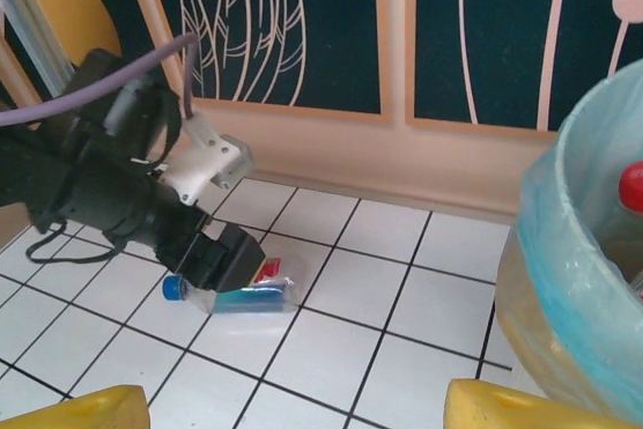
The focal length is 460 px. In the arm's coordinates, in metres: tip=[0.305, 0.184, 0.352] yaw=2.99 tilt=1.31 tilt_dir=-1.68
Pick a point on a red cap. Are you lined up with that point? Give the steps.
Red cap: at (637, 178)
Spot straight below the gripper: below the picture
Error right in the picture ≈ 0.184 m
Error up in the picture ≈ 0.166 m
Picture right, in the arm's axes = (cos(yaw), sin(yaw)) = (cos(2.99), sin(2.99)) = (-0.989, 0.151)
Picture up, in the arm's axes = (-sin(yaw), cos(yaw)) = (-0.151, -0.989)
Move = error right × picture right + error up × picture up = 0.184 × (-0.989, 0.151) + 0.166 × (-0.151, -0.989) = (-0.207, -0.136) m
Target = tip + move = (0.305, 0.184) + (-0.207, -0.136) = (0.098, 0.048) m
Length of the move = √((-0.207)² + (-0.136)²) = 0.248 m
Lined up (within 0.02 m)? 0.248 ≥ 0.02, so no
